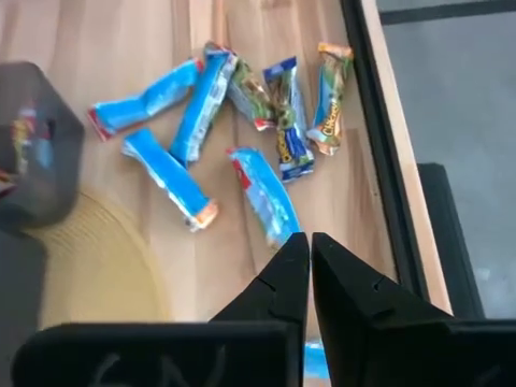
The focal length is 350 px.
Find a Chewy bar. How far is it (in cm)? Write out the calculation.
Position in the image: (142, 148)
Opposite edges: (132, 134), (209, 223)
Apparent span = sqrt((209 - 132)^2 + (223 - 134)^2) = 118 px
Physical span: about 11.9 cm
Distance = focal length * physical span / apparent span = 350 * 11.9 / 118 = 35.3 cm
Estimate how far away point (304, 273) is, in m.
0.08
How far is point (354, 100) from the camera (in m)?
0.38
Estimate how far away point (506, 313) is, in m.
1.07
